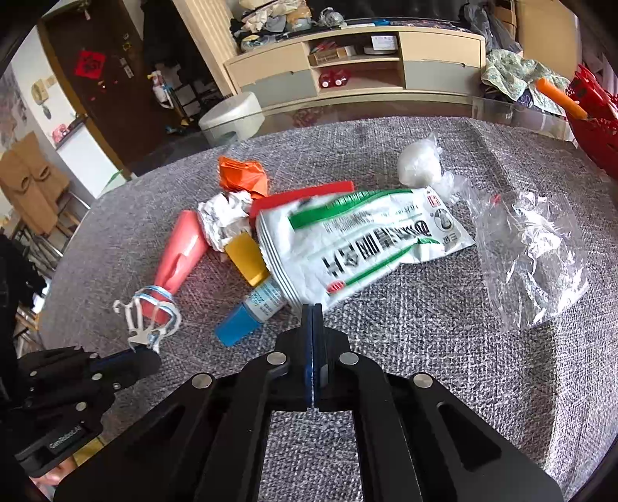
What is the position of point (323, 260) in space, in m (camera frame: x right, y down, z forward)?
(0.008, 0.003, 0.123)

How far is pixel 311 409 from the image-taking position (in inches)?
4.14

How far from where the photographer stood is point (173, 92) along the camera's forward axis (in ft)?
4.74

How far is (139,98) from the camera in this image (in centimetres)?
145.0

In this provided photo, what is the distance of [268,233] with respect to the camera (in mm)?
134

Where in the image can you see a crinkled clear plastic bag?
(533, 246)

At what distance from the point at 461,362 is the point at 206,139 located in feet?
1.52

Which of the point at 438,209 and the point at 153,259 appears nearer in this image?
the point at 438,209

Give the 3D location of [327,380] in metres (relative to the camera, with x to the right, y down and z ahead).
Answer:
(0.006, 0.041, 0.069)

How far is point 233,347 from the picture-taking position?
0.447 feet

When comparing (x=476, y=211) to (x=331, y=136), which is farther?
(x=331, y=136)

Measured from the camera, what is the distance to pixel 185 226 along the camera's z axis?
0.542ft

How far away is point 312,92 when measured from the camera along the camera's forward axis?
1160 millimetres

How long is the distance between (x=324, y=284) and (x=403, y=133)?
7.74 inches

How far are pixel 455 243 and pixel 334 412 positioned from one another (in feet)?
0.39

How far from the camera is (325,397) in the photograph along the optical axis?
6.3 cm

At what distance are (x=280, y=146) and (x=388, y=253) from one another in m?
0.20

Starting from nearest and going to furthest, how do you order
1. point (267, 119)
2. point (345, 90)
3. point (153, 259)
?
point (153, 259)
point (267, 119)
point (345, 90)
